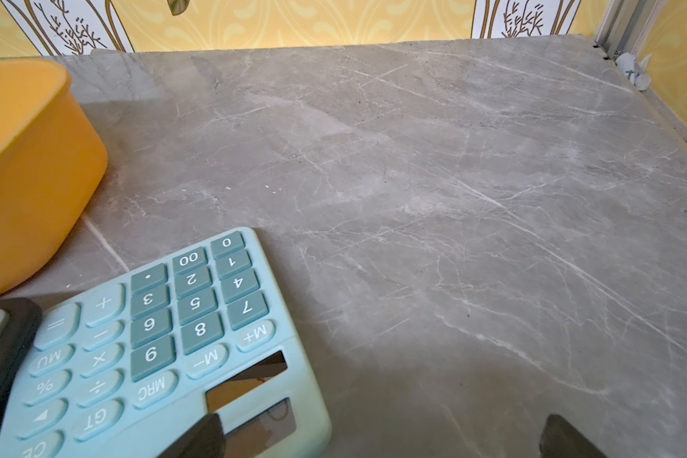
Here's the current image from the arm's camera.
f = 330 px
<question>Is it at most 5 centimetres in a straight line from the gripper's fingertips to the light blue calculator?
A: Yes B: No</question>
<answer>B</answer>
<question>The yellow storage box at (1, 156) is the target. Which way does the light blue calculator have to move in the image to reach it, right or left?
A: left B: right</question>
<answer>A</answer>
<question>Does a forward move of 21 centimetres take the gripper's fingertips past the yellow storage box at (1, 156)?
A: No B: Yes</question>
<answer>B</answer>
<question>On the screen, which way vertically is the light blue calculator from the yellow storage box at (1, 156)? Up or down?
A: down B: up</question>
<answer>A</answer>
